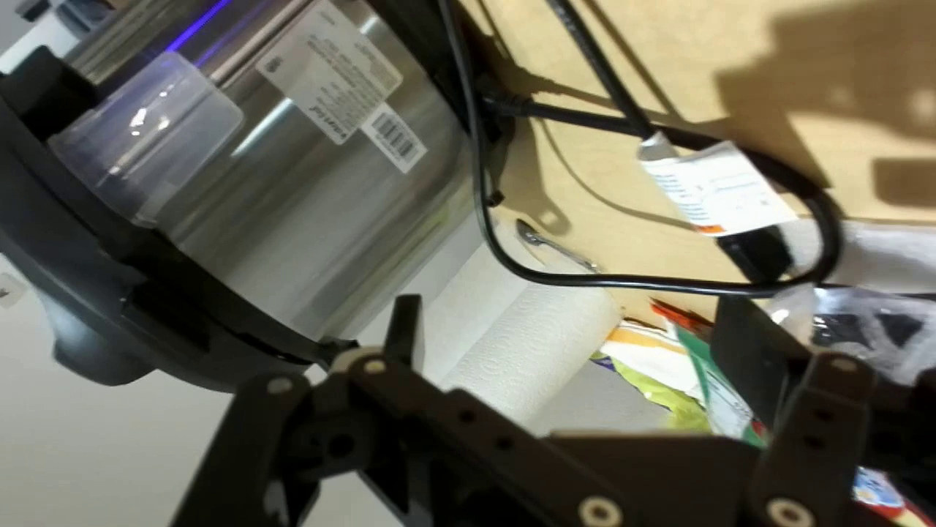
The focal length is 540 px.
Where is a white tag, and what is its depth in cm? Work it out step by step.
Location: (323, 64)
Opposite edges: (297, 106), (364, 36)
Span in the image = √((364 − 297)² + (106 − 36)²) = 97 px
Real span ≈ 5.3 cm
Distance from the camera = focal length × real span ÷ span in the image = 540 × 5.3 ÷ 97 = 29.5 cm
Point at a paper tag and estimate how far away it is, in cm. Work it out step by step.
Location: (385, 126)
Opposite edges: (372, 114), (417, 161)
Span in the image = √((417 − 372)² + (161 − 114)²) = 65 px
Real span ≈ 3.8 cm
Distance from the camera = focal length × real span ÷ span in the image = 540 × 3.8 ÷ 65 = 31.6 cm
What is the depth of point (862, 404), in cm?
9.6
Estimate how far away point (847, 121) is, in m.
0.181
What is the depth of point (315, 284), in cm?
33.3
